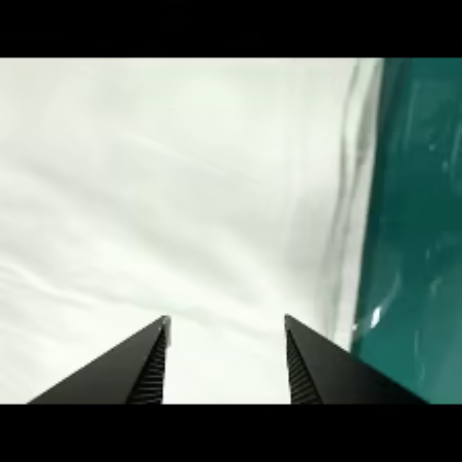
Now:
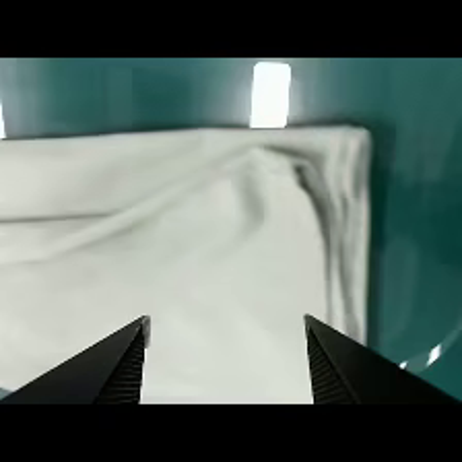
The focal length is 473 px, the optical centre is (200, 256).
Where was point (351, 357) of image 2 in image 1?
on the gripper
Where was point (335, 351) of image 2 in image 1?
on the gripper
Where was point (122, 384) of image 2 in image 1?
on the gripper
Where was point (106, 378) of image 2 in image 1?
on the gripper
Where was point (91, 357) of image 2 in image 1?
on the gripper
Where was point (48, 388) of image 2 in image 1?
on the gripper
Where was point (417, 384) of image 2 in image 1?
on the gripper
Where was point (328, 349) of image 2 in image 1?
on the gripper
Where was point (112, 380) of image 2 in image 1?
on the gripper
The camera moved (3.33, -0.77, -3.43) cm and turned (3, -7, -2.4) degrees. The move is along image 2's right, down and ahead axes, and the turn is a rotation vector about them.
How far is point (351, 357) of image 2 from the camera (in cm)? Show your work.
In image 1: it moves with the camera, so can't triangulate
Depth ≈ 12.7 cm
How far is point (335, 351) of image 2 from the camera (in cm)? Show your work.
In image 1: it moves with the camera, so can't triangulate
Depth ≈ 13.3 cm
